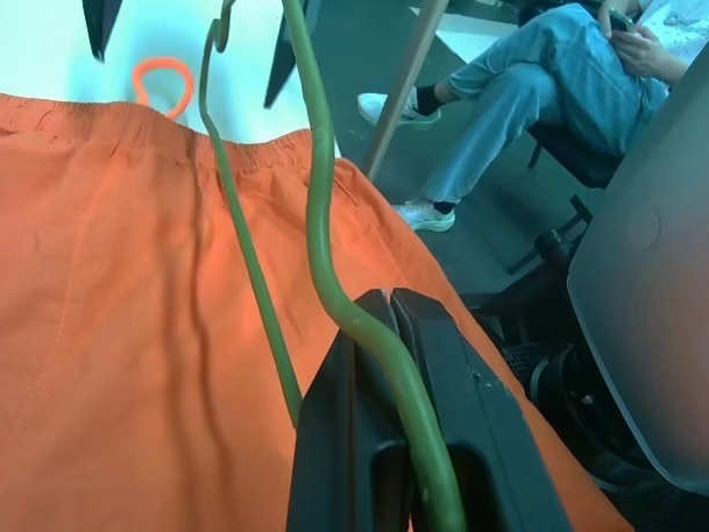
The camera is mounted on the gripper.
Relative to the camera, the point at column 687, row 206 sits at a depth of 19.1 cm.
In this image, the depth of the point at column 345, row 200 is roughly 25.7 cm.
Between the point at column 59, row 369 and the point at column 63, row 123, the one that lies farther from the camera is the point at column 63, row 123.
